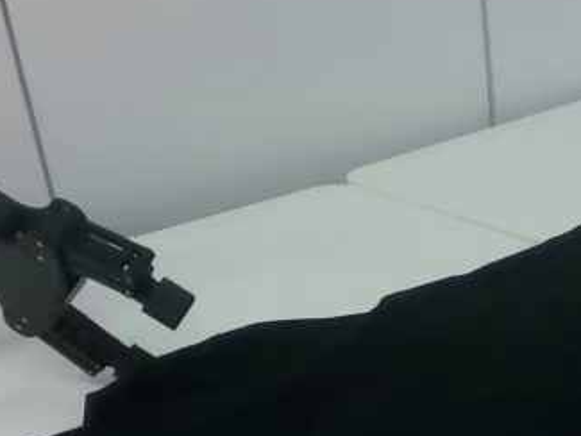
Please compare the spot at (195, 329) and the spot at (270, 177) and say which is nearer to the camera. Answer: spot at (195, 329)
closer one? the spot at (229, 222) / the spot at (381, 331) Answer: spot at (381, 331)
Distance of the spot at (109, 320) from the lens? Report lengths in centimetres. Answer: 65.6
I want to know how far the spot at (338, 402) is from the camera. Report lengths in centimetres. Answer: 49.4
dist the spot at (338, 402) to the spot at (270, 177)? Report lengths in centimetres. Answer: 42.5
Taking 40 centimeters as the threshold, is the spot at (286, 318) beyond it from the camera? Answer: Yes
